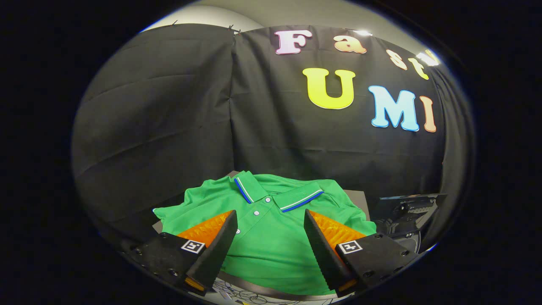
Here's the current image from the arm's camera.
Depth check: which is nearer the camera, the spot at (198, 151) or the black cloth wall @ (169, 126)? the black cloth wall @ (169, 126)
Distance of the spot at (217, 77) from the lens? 624 mm
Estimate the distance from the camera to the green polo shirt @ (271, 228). 189 mm
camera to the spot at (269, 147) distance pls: 882 mm
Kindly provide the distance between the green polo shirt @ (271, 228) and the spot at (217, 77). 857 mm
